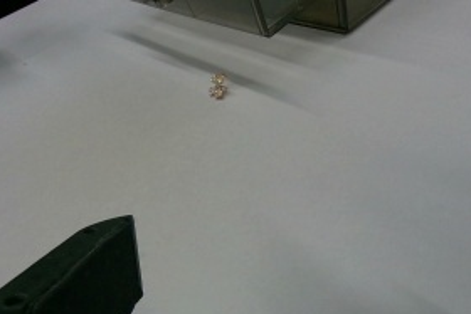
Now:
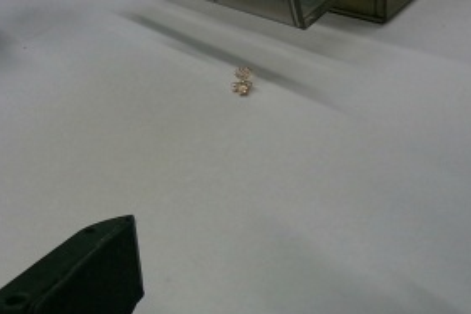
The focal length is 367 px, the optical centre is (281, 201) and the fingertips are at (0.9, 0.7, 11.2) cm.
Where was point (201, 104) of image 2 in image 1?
[181, 108]
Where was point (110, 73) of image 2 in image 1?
[101, 83]
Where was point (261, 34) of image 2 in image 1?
[238, 46]
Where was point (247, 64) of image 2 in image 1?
[223, 71]
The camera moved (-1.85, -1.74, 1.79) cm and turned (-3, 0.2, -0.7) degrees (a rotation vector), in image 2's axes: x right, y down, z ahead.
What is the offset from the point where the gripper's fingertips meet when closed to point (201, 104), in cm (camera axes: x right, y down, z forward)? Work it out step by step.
In image 1: (181, 108)
Lens distortion: small
Corrected for the turn = (181, 108) rotated by (3, -0.2, 0.7) degrees = (179, 86)
Shift in x = 179 - 201 = -22 px
Pixels from centre = 179 - 281 = -102 px
Depth = (focal length × move right - pixels from centre × move ahead) / shift = (367 × (-1.85) - (-102) × 1.79) / (-22) = (-678.95 - (-182.58)) / (-22) = -496.37 / (-22) = 22.6 cm
Right of the camera = (x - centre x) × depth / focal length = (201 - 281) × 22.6 / 367 = -4.9 cm
Down from the camera = (y - centre y) × depth / focal length = (104 - 201) × 22.6 / 367 = -6.0 cm
From the fingertips = (right, down, depth) - fingertips = (-4.9, -6.0, 22.6) - (0.9, 0.7, 11.2) = (-5.8, -6.7, 11.4) cm
Is that point where the fingertips would close? no
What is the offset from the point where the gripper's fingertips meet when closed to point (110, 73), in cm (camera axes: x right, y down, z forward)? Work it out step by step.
In image 1: (101, 83)
Lens distortion: small
Corrected for the turn = (101, 83) rotated by (3, -0.2, 0.7) degrees = (98, 59)
Shift in y = 59 - 73 = -14 px
Pixels from centre = 59 - 201 = -142 px
Depth = (focal length × move down - pixels from centre × move ahead) / shift = (367 × (-1.74) - (-142) × 1.79) / (-14) = (-638.58 - (-254.18)) / (-14) = -384.4 / (-14) = 27.5 cm
Right of the camera ≈ -13.0 cm
Down from the camera ≈ -9.7 cm
From the fingertips = (right, down, depth) - fingertips = (-13.0, -9.7, 27.5) - (0.9, 0.7, 11.2) = (-13.9, -10.4, 16.3) cm
Is that point where the fingertips would close? no
